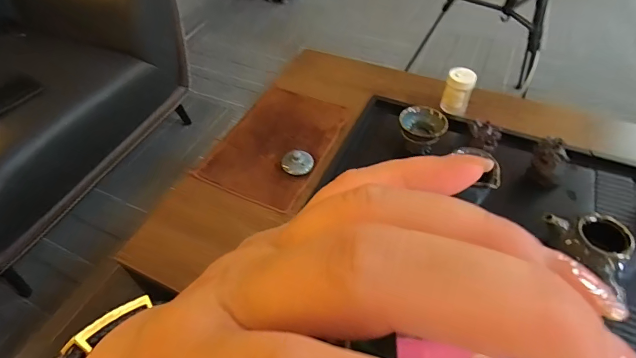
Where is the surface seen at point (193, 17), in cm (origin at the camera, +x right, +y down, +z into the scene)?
(-75.6, -97.8, 226.6)

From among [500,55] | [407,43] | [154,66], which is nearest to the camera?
[154,66]

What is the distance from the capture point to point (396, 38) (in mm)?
1995

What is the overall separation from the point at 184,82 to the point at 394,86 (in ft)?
2.87

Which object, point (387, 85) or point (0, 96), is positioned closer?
point (387, 85)

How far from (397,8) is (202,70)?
1124 millimetres

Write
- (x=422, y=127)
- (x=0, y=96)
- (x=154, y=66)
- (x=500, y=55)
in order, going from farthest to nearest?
1. (x=500, y=55)
2. (x=154, y=66)
3. (x=0, y=96)
4. (x=422, y=127)

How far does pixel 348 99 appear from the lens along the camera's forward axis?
78.4cm

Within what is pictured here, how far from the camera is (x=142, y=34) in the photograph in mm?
1193

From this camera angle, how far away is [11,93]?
96.2 cm

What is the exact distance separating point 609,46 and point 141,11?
2352mm

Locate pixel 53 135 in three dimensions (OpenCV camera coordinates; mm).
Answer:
(-692, -112, 973)

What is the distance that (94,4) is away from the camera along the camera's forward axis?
1.11 m

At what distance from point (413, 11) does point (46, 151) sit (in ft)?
6.01

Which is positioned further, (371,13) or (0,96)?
(371,13)

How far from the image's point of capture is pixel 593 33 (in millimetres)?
2165

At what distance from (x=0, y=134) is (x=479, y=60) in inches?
69.17

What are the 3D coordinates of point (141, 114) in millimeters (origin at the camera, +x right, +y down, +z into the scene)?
(-586, -212, 1240)

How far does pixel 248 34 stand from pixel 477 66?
112.6 centimetres

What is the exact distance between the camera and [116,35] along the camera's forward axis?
1166 millimetres

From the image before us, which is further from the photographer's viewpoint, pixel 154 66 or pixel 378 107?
pixel 154 66

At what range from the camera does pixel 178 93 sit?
134.8 cm

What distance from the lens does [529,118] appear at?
2.425 ft
